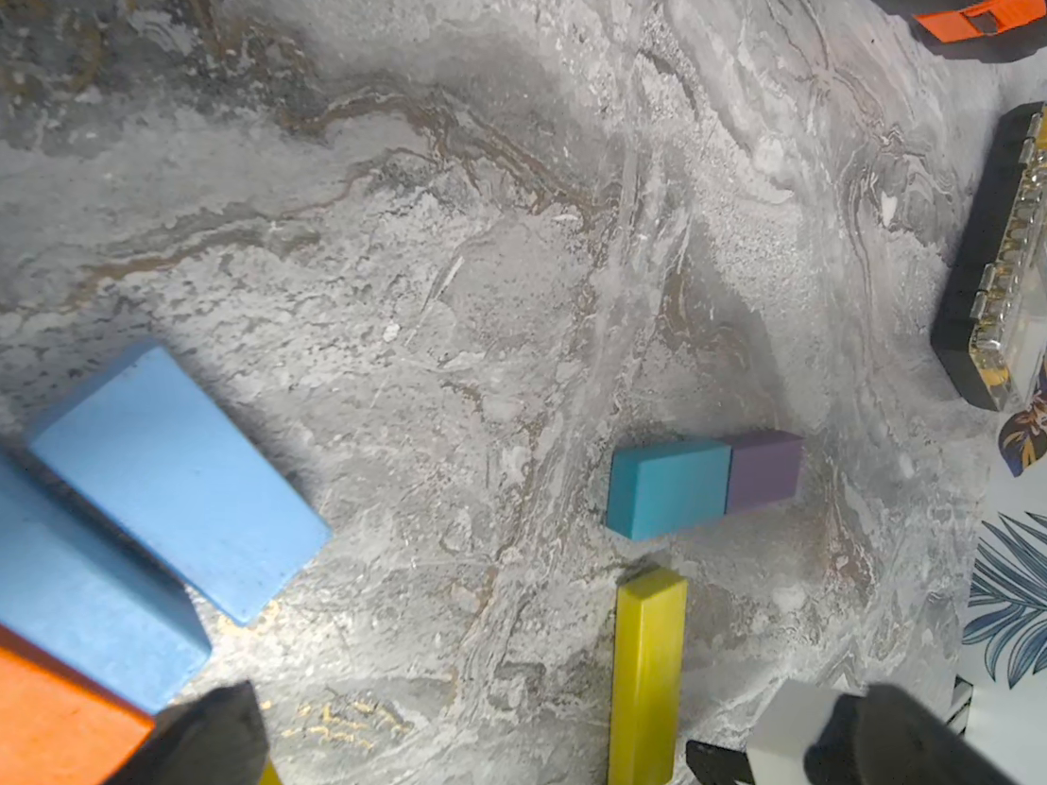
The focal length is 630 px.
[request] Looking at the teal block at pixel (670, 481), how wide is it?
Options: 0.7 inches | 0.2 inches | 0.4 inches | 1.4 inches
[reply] 1.4 inches
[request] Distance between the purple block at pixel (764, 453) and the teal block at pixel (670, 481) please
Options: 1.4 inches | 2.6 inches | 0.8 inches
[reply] 2.6 inches
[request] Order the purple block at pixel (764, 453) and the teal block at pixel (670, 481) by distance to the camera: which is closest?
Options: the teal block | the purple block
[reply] the teal block
